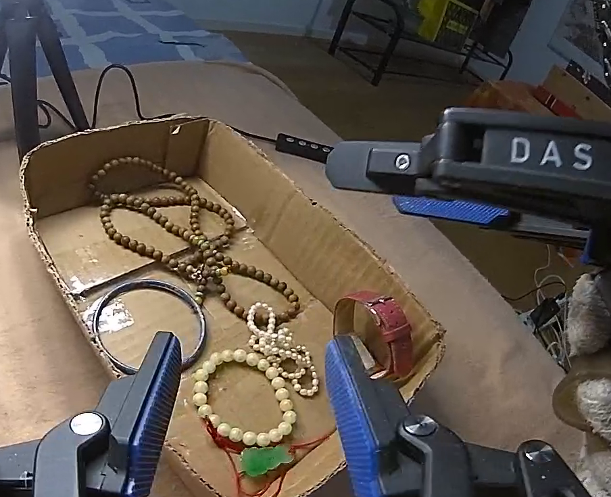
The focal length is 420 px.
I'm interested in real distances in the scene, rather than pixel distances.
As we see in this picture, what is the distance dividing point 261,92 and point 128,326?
1.344ft

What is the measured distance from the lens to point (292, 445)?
0.719 feet

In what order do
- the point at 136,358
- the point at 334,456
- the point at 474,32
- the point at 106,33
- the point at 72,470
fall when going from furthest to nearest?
1. the point at 474,32
2. the point at 106,33
3. the point at 136,358
4. the point at 334,456
5. the point at 72,470

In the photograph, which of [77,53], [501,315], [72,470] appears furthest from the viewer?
[77,53]

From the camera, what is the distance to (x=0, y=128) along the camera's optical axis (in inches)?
12.51

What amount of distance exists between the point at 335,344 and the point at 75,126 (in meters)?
0.339

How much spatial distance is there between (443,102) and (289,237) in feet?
6.335

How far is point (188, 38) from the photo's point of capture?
0.639 m

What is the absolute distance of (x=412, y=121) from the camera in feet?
5.254

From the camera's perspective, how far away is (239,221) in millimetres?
333

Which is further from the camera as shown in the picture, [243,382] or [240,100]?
[240,100]

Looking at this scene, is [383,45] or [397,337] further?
[383,45]

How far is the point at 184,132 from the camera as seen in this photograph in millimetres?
320

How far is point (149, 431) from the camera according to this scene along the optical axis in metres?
0.080

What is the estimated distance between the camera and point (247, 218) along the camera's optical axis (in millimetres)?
333

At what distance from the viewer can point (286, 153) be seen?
44.3 centimetres

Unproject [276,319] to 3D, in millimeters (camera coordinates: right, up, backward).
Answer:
(-19, -47, -276)

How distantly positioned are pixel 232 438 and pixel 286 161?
0.983ft

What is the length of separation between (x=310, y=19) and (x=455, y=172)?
2.151 metres

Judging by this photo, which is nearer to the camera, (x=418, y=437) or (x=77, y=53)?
(x=418, y=437)

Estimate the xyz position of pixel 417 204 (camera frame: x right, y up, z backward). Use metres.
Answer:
(0.054, 0.021, -0.196)

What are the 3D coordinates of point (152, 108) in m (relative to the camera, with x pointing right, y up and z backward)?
(-0.168, 0.157, -0.424)

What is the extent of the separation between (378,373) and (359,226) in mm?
175
